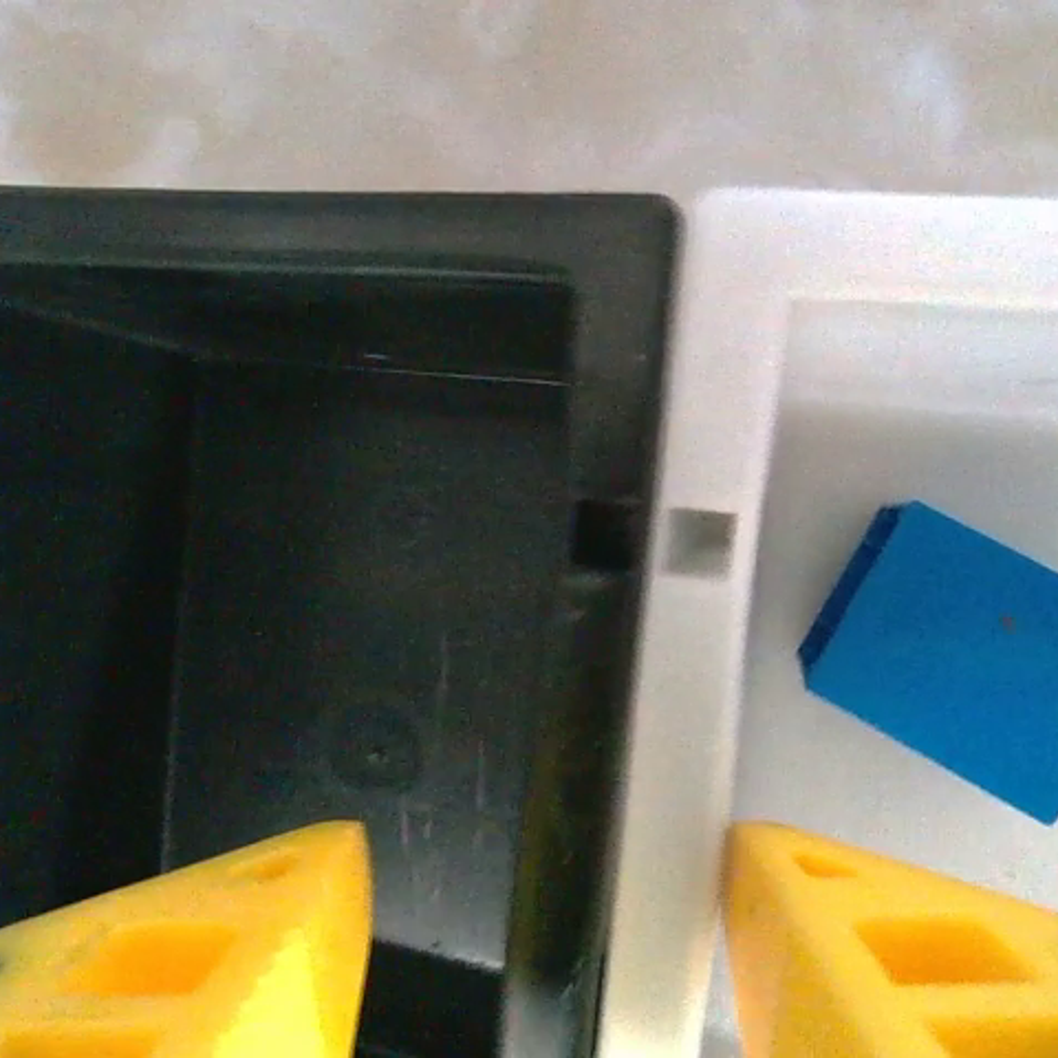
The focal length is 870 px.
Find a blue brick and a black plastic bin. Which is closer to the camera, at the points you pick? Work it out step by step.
Blue brick: at (977, 655), depth ≈ 12.1 cm
Black plastic bin: at (243, 497), depth ≈ 18.5 cm
Compare the depths: 12.1 < 18.5
Closer to the camera: blue brick
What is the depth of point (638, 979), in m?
0.094
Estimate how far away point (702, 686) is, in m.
0.090
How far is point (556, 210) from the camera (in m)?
0.090
